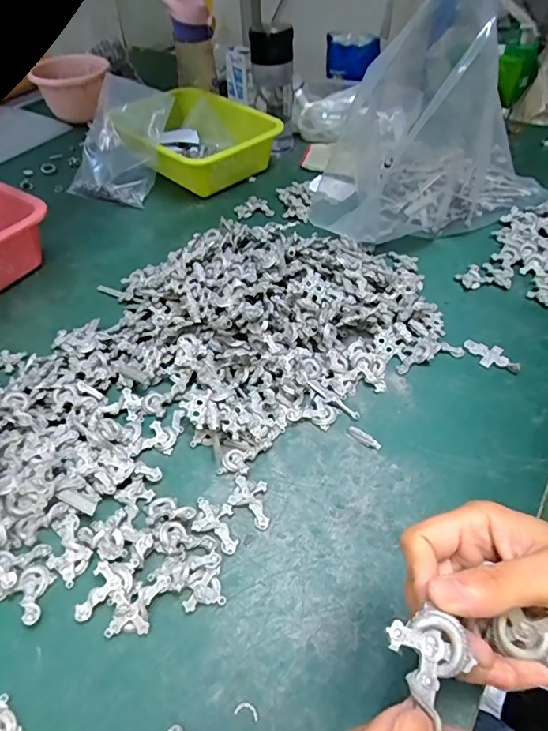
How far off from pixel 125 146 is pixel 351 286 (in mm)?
466

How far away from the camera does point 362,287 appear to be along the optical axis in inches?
20.57

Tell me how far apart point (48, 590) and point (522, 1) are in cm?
265.5

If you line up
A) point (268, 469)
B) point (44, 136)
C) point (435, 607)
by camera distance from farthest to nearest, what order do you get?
point (44, 136)
point (268, 469)
point (435, 607)

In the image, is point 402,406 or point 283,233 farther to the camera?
point 283,233

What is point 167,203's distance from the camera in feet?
2.45

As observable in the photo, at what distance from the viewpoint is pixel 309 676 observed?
0.31m

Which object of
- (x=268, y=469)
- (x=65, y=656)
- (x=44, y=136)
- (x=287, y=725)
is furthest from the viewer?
(x=44, y=136)

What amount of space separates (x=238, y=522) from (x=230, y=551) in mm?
24

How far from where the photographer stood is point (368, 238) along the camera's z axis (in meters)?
0.61

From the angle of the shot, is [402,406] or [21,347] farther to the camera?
[21,347]

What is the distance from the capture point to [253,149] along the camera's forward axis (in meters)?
0.76

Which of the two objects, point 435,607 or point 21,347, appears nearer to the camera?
point 435,607

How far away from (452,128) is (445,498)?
1.773ft

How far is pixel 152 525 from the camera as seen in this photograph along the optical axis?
371 mm

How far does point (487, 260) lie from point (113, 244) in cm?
50.5

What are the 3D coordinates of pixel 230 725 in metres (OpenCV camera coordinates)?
(-0.027, 0.222, 0.295)

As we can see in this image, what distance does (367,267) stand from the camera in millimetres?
532

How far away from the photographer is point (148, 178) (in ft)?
2.48

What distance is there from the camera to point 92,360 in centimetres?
47.9

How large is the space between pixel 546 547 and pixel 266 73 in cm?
80.2

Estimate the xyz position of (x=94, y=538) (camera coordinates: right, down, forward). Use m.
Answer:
(-0.138, 0.134, 0.368)

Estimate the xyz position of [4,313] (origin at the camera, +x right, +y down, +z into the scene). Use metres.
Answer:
(-0.327, -0.063, 0.579)
